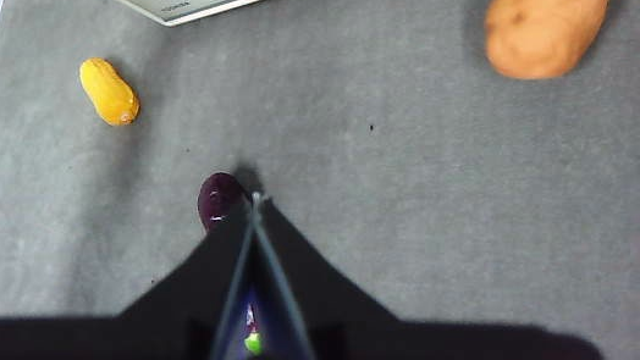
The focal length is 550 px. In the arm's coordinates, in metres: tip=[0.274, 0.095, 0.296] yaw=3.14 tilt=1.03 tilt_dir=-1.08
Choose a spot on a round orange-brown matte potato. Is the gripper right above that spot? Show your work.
Round orange-brown matte potato: at (546, 14)
Spot straight below the gripper: (547, 327)
Gap right in the picture ≈ 0.052 m
Gap up in the picture ≈ 0.168 m
Picture right, in the arm's axes = (cos(yaw), sin(yaw)) = (cos(3.14), sin(3.14)) = (-1.000, 0.002)
Picture up, in the arm's axes = (-sin(yaw), cos(yaw)) = (-0.002, -1.000)
Move = gap right × picture right + gap up × picture up = 0.052 × (-1.000, 0.002) + 0.168 × (-0.002, -1.000) = (-0.052, -0.168) m
Goal = tip + move = (0.274, 0.095) + (-0.052, -0.168) = (0.222, -0.073) m
Distance to move = √((-0.052)² + (-0.168)²) = 0.176 m
Lined up (within 0.02 m)? 0.176 ≥ 0.02, so no
